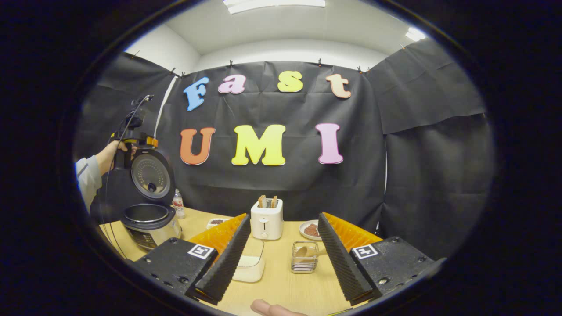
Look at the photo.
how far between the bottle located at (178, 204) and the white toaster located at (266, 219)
50.2cm.
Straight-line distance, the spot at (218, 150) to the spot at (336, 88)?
104.2cm.
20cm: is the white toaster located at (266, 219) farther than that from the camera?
Yes.
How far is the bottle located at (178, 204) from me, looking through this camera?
56.9cm.
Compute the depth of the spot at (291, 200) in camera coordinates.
85.9cm.
